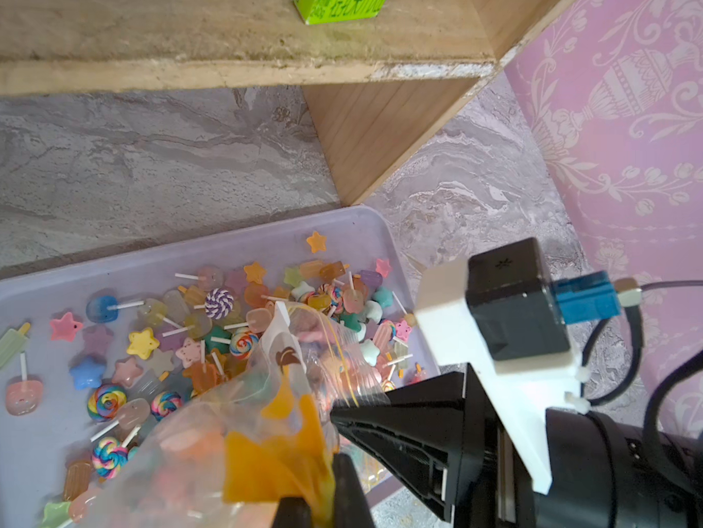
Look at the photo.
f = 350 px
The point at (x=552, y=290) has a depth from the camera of 12.1 centimeters.
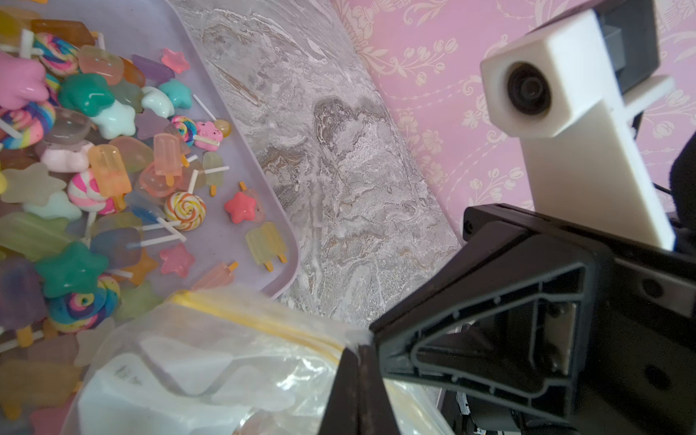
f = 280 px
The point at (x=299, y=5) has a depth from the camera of 42.3 centimeters.
